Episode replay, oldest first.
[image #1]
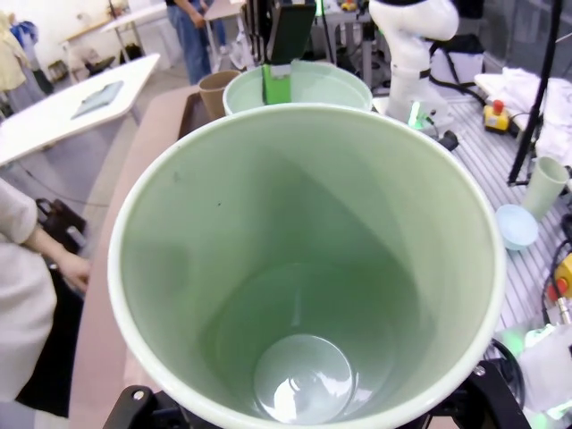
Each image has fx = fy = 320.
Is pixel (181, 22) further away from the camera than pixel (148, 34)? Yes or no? No
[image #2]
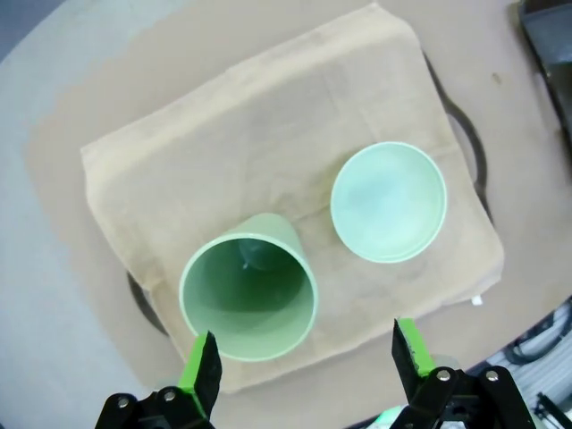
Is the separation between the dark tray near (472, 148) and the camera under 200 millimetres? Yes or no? No
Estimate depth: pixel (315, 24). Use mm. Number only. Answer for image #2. 316
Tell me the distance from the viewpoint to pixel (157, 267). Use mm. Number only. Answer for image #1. 91
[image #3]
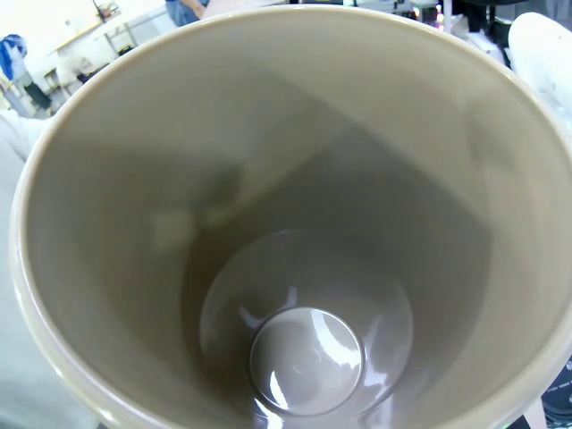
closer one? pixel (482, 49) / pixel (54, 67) pixel (482, 49)
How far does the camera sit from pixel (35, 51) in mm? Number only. 2717
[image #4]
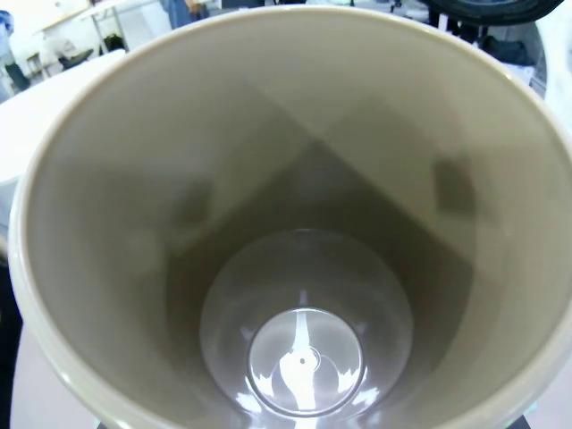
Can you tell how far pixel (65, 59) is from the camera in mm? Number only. 2529
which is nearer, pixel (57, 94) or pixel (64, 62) pixel (57, 94)
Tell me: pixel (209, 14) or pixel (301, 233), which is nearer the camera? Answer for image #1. pixel (301, 233)
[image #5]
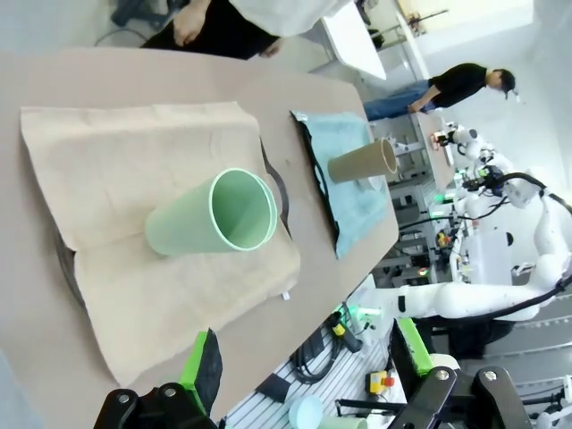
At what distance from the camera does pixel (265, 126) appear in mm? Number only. 653
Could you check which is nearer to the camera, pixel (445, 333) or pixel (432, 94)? pixel (432, 94)
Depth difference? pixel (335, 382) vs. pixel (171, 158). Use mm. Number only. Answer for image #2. 53
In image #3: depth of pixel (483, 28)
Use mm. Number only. 1408
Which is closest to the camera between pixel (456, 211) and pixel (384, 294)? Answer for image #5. pixel (384, 294)
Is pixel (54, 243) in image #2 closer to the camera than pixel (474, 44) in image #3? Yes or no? Yes
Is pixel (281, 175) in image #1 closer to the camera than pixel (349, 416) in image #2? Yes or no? Yes
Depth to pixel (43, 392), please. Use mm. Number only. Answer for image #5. 253
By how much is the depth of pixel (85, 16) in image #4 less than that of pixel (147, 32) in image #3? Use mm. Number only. 433
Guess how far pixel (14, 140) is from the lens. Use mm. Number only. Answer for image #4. 627
